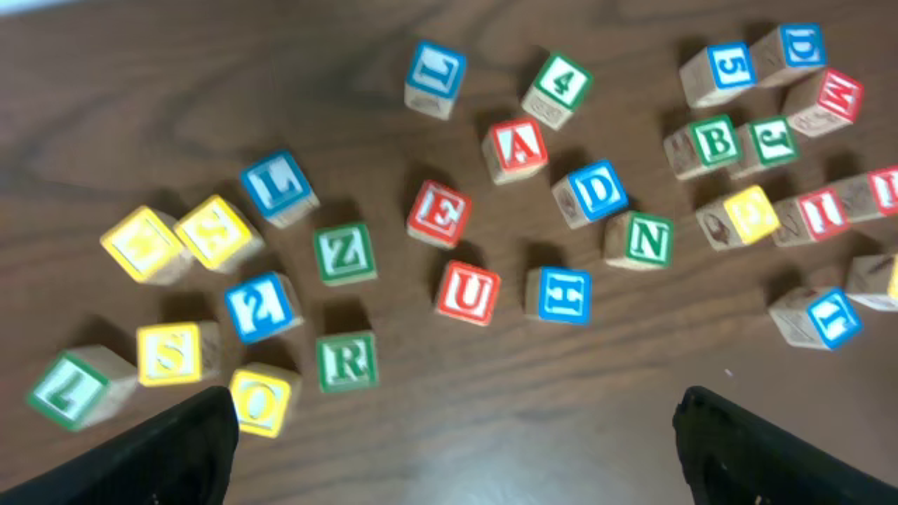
(1) Which side edge of the image is the blue-bordered wooden cube near (275,183) not close to, right or left?
Options: right | left
Solution: right
(2) To grab the yellow block near (749,209) from the side while staying clear of the blue-bordered wooden cube near (275,183), approach from its right or left side, camera's view?
Options: left | right
Solution: right
(3) Scanning the gripper left-to-right across the camera view, does it line up with the yellow block near (749,209) after or before crossing where it is now?
Options: after | before
Solution: after
